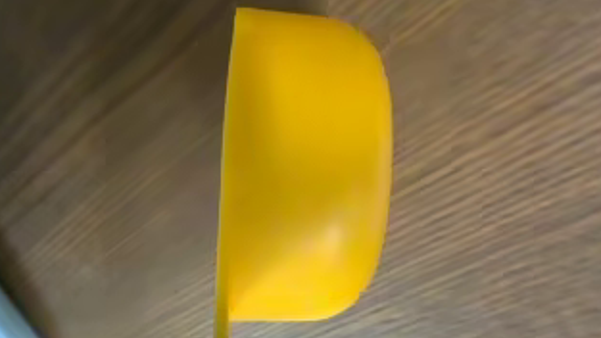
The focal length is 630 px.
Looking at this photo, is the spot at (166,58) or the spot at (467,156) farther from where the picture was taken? The spot at (166,58).
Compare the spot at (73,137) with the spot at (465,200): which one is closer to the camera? The spot at (465,200).
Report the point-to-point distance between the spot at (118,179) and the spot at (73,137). ~1.0 inches.
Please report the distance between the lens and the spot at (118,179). ~8.9 inches.
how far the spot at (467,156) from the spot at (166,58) ~3.8 inches.
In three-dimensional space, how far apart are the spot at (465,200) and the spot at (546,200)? ~0.8 inches.
